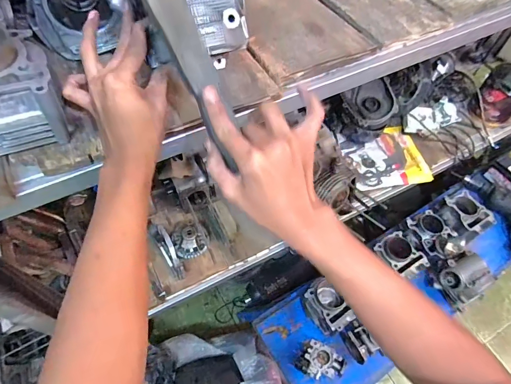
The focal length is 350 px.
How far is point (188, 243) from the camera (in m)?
0.943
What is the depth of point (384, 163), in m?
1.142
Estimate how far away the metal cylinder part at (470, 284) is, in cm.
90.9
